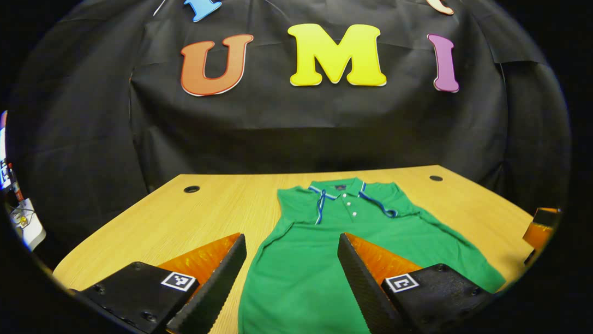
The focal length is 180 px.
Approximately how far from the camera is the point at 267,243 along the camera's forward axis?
0.909 ft

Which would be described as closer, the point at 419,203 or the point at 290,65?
the point at 419,203

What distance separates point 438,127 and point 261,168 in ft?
2.434

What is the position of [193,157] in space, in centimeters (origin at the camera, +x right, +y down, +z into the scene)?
(-44.1, -4.1, 65.4)

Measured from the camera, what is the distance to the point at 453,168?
544 mm

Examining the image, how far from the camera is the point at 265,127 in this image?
0.596m

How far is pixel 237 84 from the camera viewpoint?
545 millimetres

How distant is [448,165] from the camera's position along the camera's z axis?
0.548m

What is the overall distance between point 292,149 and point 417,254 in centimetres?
52.9

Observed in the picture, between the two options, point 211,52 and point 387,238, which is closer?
point 387,238

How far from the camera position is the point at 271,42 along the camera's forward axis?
48.8cm

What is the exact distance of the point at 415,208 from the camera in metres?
0.341

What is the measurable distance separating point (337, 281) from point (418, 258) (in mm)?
140

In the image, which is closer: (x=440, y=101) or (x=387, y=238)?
(x=387, y=238)

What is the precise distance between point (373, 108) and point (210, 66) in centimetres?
65.4

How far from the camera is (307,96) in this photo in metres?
0.555

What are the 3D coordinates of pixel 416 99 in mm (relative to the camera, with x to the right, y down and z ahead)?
(454, -290, 502)
